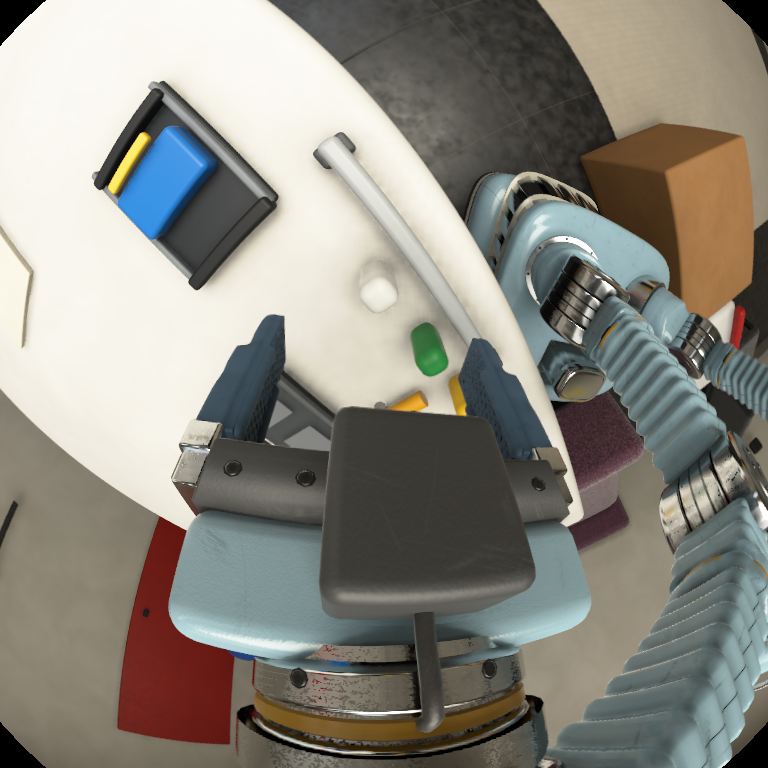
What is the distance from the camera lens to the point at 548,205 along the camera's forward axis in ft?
1.49

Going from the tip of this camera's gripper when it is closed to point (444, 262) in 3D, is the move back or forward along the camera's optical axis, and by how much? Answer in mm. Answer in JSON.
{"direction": "forward", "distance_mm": 109}

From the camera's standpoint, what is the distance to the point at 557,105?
1.960 feet

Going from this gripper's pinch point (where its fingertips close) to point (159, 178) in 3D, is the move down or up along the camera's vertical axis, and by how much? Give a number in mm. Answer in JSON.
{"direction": "up", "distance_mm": 147}

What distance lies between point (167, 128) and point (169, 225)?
0.09 meters

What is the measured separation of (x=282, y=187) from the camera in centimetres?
21.4

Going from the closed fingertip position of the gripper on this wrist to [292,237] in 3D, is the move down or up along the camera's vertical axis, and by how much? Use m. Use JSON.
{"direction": "up", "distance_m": 0.112}

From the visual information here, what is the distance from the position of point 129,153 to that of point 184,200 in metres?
0.07

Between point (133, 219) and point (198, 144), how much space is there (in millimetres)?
87

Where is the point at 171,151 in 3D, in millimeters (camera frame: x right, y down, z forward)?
(-166, -181, 150)

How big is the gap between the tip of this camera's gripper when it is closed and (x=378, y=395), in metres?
0.21

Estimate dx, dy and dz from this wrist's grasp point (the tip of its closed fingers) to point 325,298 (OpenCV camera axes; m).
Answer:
(-0.053, -0.064, 0.128)

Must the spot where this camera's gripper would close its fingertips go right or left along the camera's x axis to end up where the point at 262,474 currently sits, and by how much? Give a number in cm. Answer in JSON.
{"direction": "left", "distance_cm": 2.5}

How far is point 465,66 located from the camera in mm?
548

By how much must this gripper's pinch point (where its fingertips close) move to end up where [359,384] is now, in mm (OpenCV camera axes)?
(-25, 19, 199)

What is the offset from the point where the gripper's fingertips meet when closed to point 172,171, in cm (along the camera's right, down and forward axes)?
(-16.4, -14.9, 0.4)

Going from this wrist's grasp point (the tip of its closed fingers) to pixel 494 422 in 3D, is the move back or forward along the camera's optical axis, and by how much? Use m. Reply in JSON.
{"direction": "back", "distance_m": 0.037}

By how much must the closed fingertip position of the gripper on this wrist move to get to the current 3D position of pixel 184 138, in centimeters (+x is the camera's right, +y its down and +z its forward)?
(-15.2, -17.3, -0.8)

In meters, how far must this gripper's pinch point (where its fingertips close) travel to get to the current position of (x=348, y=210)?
0.15

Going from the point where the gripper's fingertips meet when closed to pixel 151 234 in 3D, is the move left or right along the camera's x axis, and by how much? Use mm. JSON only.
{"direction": "left", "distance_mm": 199}
